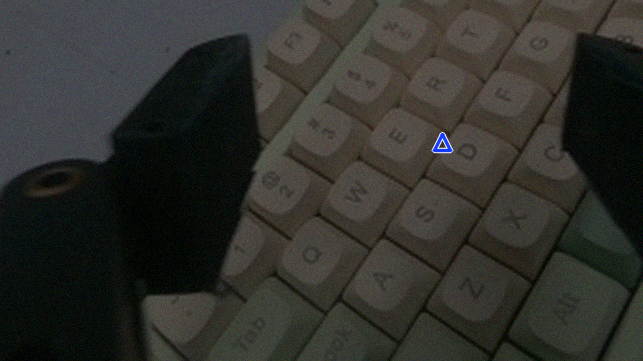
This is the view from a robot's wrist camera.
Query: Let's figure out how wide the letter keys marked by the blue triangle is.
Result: 16 mm
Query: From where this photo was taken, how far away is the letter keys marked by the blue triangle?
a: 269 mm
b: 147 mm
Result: b
